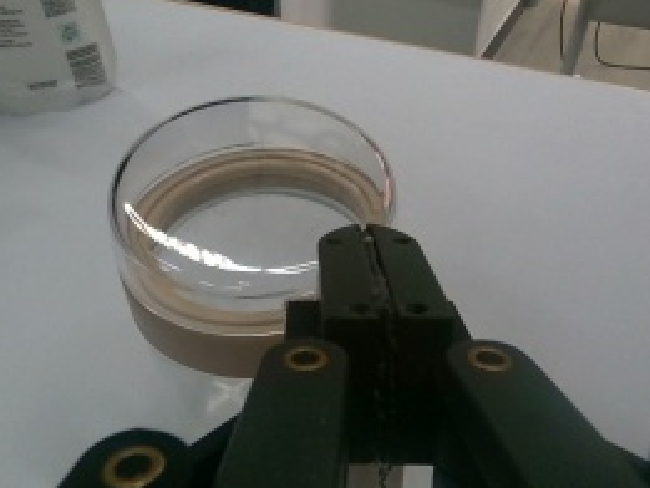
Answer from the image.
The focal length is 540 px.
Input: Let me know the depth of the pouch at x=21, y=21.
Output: 34.8 cm
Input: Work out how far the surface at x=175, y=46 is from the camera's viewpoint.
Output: 48.0 cm
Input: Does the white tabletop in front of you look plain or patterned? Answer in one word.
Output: Plain
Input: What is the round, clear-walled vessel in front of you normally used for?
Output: Holding things
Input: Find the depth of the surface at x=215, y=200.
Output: 16.1 cm
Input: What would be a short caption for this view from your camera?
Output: Gripper beside a round glass dish
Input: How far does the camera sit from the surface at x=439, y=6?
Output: 169.2 cm
